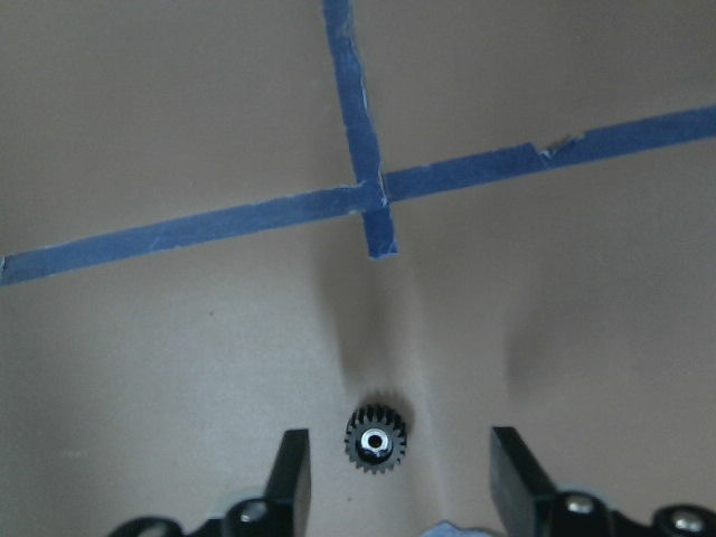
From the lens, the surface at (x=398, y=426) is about 0.18 m away.
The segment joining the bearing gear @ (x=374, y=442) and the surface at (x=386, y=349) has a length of 0.03 m.
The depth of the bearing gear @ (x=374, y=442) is 0.18 m.
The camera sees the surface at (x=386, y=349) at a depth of 0.18 m.
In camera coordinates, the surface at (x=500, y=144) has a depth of 0.17 m.
